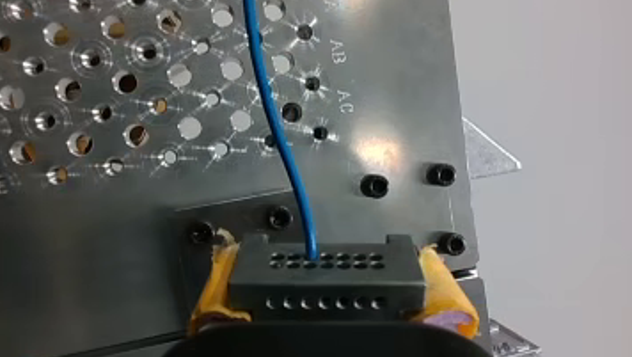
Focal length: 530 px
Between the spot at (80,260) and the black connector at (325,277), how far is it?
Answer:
0.13 m
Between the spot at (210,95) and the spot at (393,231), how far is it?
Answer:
0.09 m
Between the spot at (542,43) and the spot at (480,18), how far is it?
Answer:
0.03 m
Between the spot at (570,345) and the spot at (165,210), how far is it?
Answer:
0.22 m
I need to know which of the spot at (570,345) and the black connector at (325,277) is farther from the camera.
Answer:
the spot at (570,345)
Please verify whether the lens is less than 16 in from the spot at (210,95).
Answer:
yes
